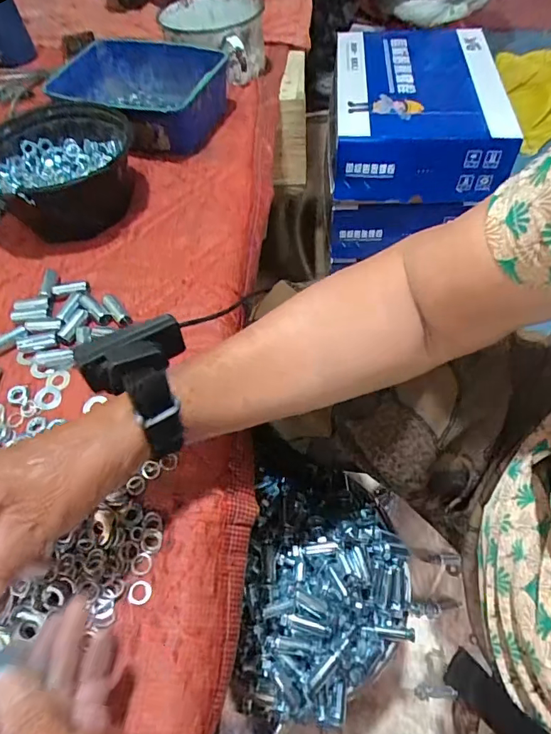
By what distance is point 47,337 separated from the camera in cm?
41.8

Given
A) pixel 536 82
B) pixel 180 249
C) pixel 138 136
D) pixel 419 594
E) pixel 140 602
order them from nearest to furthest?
pixel 140 602
pixel 180 249
pixel 138 136
pixel 419 594
pixel 536 82

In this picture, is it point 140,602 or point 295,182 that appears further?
point 295,182

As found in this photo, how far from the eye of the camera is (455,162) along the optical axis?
761 mm

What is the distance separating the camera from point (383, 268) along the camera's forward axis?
337mm

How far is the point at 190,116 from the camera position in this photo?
0.541 metres

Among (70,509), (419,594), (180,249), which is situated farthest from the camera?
(419,594)

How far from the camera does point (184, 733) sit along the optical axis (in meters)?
0.272

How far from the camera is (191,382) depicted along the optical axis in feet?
0.954

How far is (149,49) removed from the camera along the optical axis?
0.619m

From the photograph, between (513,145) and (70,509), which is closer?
(70,509)

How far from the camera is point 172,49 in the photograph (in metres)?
0.603

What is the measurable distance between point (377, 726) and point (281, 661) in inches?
12.60

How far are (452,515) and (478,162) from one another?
0.590m

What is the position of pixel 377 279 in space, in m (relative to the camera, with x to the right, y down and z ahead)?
(0.073, -0.063, 0.335)

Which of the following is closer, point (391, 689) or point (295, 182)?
point (391, 689)

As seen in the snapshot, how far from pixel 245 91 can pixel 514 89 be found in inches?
50.44

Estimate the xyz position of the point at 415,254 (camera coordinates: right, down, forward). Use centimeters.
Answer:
(9.7, -7.8, 32.5)

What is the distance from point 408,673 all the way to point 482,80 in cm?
113.1

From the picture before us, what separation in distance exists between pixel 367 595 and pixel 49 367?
15.31 inches

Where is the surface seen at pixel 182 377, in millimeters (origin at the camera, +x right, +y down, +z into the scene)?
(-57, 6, 290)

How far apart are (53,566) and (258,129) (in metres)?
0.552

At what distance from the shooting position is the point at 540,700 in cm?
30.9
